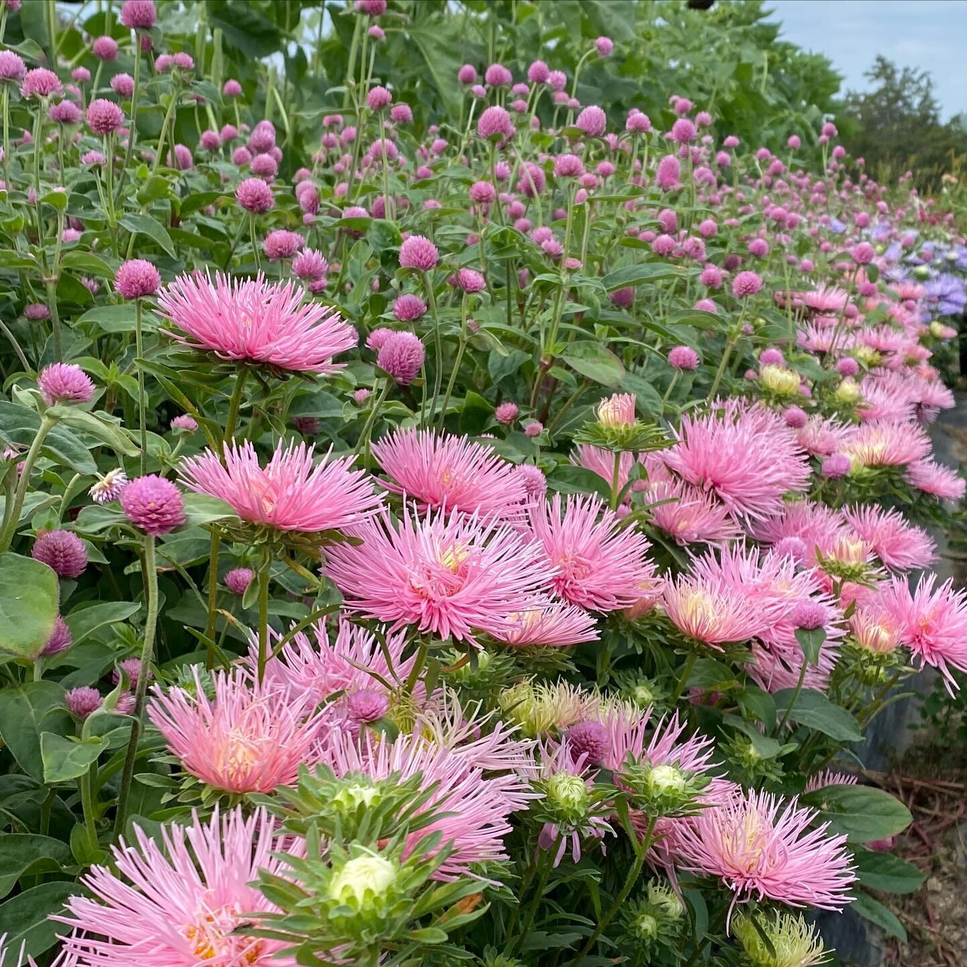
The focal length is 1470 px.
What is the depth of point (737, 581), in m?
0.775
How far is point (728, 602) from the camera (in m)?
0.734
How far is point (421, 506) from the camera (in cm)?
68.9
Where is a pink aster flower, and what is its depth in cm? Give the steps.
Location: (439, 573)
Opposite edges: (325, 566), (547, 579)
Span in the image = √((547 - 325)² + (579 - 566)²) = 222 px
Real span ≈ 8.9 cm
Depth = focal length × real span / span in the image = 1470 × 8.9 / 222 = 58.9 cm
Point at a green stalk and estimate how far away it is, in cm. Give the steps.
Location: (140, 685)
Opposite edges: (120, 835), (152, 536)
Span in the image = √((152 - 120)² + (835 - 536)²) = 301 px
Real span ≈ 10.9 cm
Depth = focal length × real span / span in the image = 1470 × 10.9 / 301 = 53.2 cm
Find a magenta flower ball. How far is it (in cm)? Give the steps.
Location: (153, 503)
Opposite edges: (125, 487), (182, 523)
Span in the image = √((182 - 125)² + (523 - 487)²) = 67 px
Real span ≈ 2.4 cm
Depth = focal length × real span / span in the image = 1470 × 2.4 / 67 = 52.7 cm
